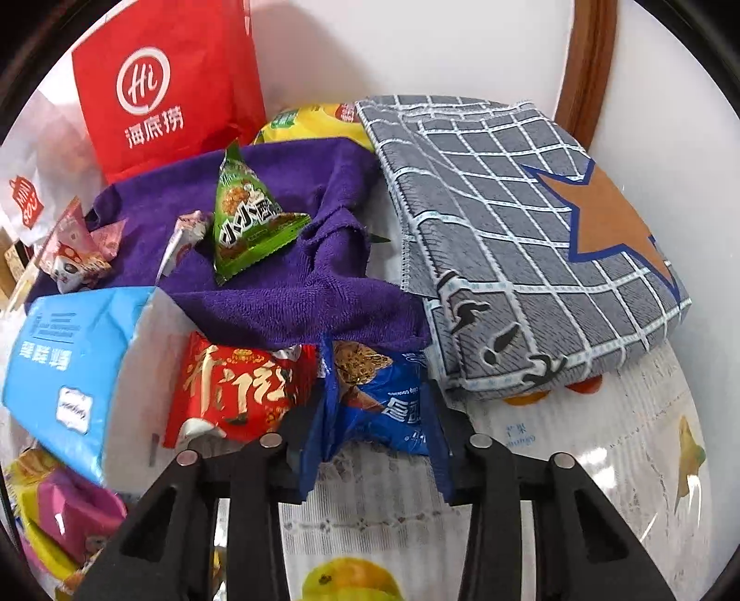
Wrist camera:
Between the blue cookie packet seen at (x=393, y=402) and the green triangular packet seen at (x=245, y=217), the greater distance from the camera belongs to the green triangular packet.
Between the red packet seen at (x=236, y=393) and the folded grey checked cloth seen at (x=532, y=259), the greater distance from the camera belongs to the folded grey checked cloth.
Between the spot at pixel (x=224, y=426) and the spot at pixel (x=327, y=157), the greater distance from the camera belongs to the spot at pixel (x=327, y=157).
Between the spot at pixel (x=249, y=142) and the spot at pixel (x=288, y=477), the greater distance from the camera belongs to the spot at pixel (x=249, y=142).
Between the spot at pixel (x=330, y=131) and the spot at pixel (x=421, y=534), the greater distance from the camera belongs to the spot at pixel (x=330, y=131).
